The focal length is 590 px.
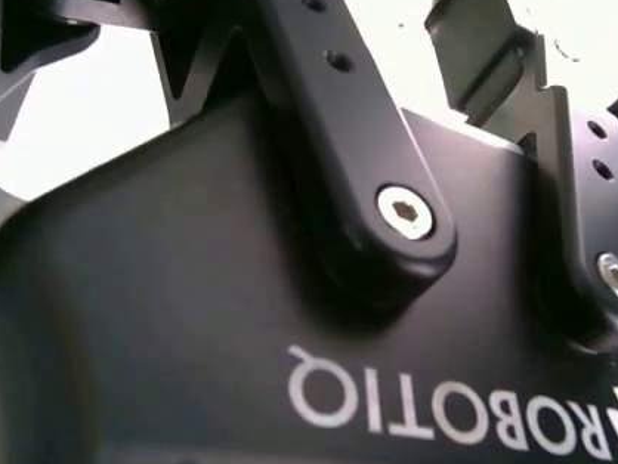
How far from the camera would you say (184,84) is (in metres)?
0.124

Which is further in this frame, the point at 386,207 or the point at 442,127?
the point at 442,127

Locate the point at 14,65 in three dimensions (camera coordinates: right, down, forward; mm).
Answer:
(-59, -33, 126)

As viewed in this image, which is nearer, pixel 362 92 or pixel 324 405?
pixel 324 405

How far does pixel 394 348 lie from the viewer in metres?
0.071

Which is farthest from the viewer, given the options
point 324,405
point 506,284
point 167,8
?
point 167,8

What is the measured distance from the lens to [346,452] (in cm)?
6.2

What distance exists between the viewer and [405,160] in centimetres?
8.2

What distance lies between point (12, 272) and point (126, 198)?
1.4 cm

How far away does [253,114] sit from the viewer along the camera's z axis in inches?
3.40

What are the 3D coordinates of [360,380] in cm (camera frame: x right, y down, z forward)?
(0.6, 1.7, 6.7)

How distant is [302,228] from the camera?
0.253 ft

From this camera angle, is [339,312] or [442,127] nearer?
[339,312]

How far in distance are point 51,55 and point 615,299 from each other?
12.0cm

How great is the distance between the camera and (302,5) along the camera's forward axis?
9.6cm

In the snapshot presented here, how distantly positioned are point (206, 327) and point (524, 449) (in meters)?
0.041

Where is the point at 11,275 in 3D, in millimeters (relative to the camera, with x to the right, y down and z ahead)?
(-31, 5, 63)

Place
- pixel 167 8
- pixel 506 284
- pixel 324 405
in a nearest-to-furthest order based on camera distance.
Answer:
pixel 324 405 → pixel 506 284 → pixel 167 8

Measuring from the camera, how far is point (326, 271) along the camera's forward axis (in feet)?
0.242

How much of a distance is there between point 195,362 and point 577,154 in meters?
0.076

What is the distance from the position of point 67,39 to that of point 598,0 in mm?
137

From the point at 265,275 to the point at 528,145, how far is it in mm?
69

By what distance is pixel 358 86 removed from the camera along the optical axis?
0.088 metres
